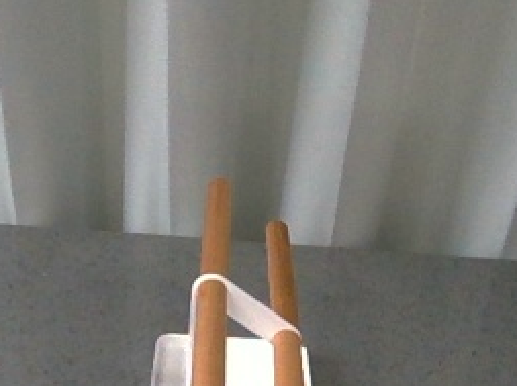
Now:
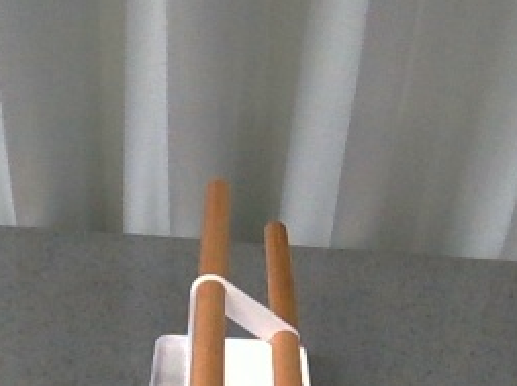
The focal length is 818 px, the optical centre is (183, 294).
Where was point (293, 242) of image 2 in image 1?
[294, 241]
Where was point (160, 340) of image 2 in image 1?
[161, 339]
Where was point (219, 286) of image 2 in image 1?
[220, 286]
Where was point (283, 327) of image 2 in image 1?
[284, 327]
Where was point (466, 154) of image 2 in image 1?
[468, 153]
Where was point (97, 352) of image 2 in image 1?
[97, 351]
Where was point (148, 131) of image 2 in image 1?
[148, 130]
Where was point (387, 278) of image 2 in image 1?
[388, 277]
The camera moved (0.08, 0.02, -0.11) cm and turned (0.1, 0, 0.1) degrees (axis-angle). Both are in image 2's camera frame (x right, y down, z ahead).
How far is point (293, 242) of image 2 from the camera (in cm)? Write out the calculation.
Same point in image 1: (294, 241)
Lens distortion: small
Without the rotation = (294, 241) rotated by (-0.1, 0, -0.1) degrees = (294, 242)
Parallax in x = 294 - 293 = 1 px, too small to triangulate
Estimated depth ≈ 75.6 cm
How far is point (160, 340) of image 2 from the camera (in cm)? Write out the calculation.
Same point in image 1: (161, 339)
Lens distortion: small
Without the rotation = (161, 339) rotated by (-0.1, 0, -0.1) degrees = (161, 340)
Parallax in x = 161 - 160 = 1 px, too small to triangulate
Estimated depth ≈ 59.5 cm
